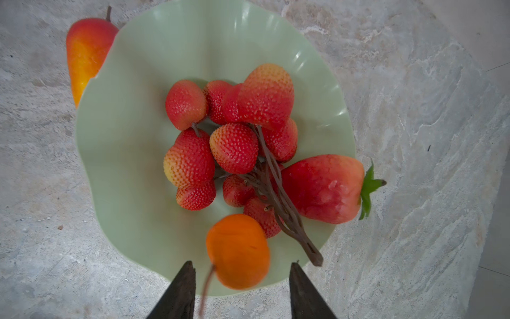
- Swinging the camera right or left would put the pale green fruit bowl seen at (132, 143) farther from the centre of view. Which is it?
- Right.
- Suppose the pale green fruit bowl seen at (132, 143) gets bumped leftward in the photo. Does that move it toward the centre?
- No.
